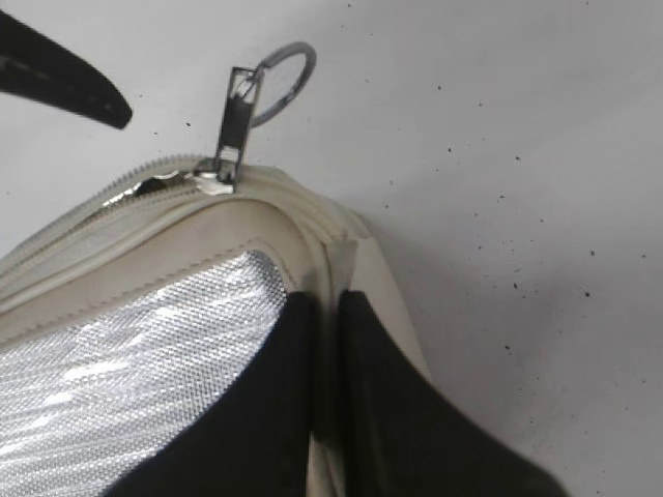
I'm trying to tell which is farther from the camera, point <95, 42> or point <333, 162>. Point <95, 42>
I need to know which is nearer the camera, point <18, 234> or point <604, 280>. Point <604, 280>
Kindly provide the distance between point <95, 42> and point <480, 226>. Approximately 8.4 in
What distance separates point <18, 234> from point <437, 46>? Approximately 9.2 in
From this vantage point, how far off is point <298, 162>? Approximately 9.2 in
